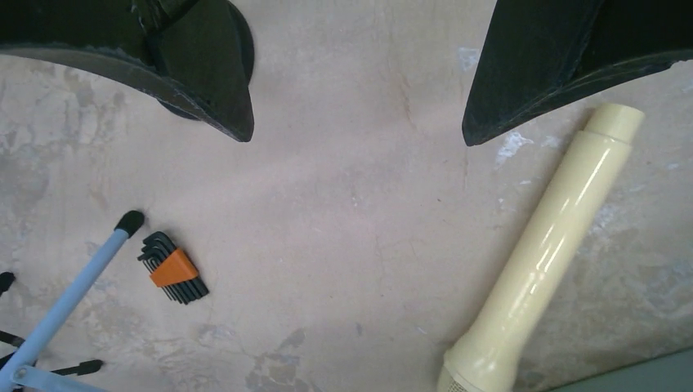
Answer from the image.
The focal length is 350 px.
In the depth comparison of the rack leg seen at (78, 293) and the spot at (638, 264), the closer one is the spot at (638, 264).
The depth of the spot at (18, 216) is 415 millimetres.
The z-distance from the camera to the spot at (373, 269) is 294 millimetres.
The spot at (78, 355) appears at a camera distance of 416 millimetres.
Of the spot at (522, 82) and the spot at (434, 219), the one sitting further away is the spot at (434, 219).
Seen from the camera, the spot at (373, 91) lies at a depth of 275 millimetres.
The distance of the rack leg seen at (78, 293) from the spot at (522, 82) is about 343 millimetres.
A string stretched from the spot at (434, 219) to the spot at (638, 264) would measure 138 millimetres.
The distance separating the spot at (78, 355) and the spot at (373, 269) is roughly 384 millimetres.
